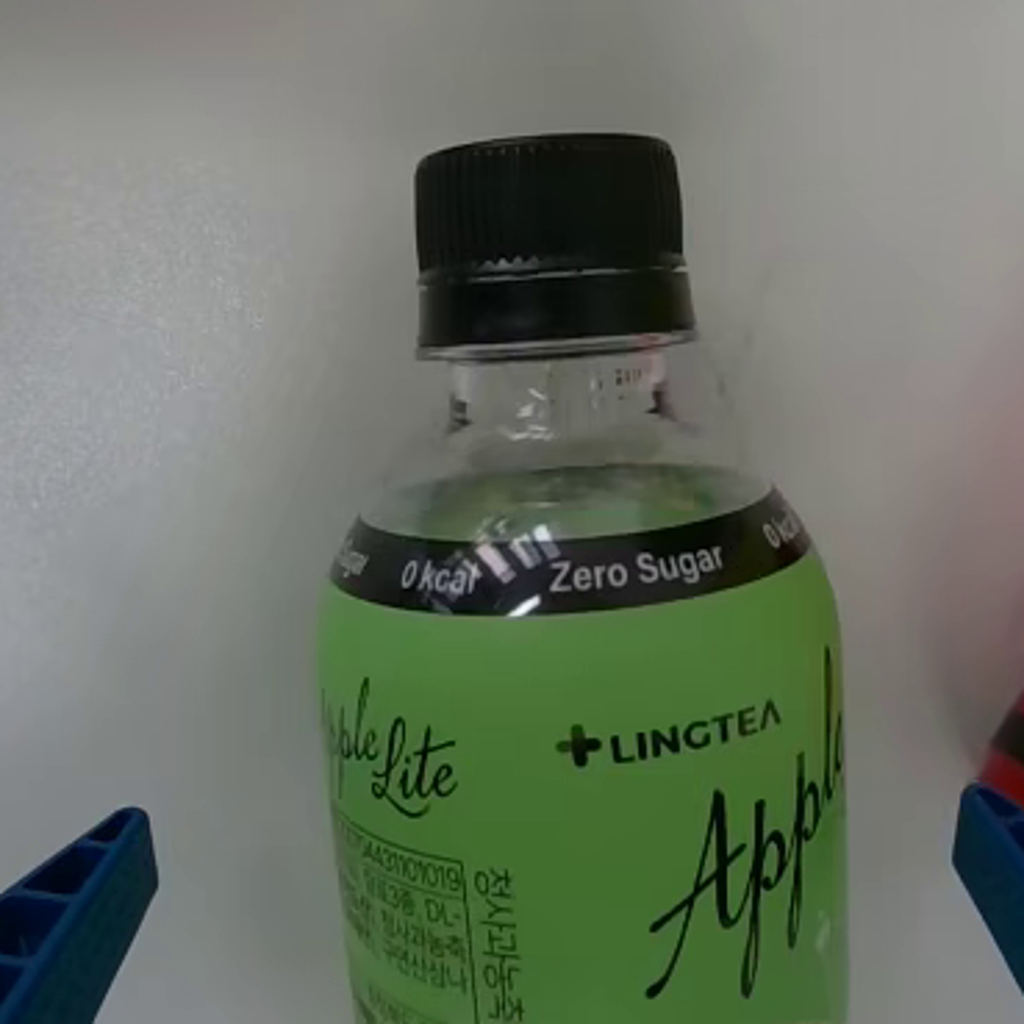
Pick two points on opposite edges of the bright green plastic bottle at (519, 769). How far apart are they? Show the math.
Physical span ≈ 5.7 cm
Endpoints: (327, 775), (840, 761)
Span in the image = √((840 - 327)² + (775 - 761)²) = 513 px
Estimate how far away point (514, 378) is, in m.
0.119
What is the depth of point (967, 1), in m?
0.165
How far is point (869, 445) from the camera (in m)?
0.175
